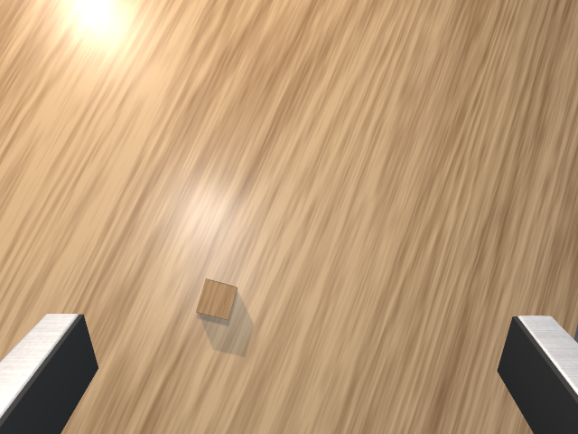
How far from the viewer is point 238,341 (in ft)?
1.289

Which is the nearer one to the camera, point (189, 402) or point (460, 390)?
point (189, 402)

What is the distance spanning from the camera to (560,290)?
0.466m

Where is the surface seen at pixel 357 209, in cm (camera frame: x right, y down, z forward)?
(7.3, -0.8, 43.3)

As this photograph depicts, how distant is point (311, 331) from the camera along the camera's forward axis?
407 millimetres

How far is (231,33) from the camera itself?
434 millimetres

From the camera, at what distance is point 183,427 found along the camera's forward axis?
374 mm

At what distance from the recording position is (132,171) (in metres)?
0.396

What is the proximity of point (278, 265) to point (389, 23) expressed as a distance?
0.310 m

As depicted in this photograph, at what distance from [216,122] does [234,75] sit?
5.6 cm

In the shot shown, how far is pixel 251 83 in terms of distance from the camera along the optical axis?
1.412 feet

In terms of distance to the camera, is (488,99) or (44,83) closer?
(44,83)

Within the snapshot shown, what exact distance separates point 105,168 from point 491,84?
448 millimetres

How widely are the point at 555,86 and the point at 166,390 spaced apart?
0.567 meters

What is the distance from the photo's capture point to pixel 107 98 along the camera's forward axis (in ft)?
1.314

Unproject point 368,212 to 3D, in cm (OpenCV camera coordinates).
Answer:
(8.6, -0.5, 43.5)
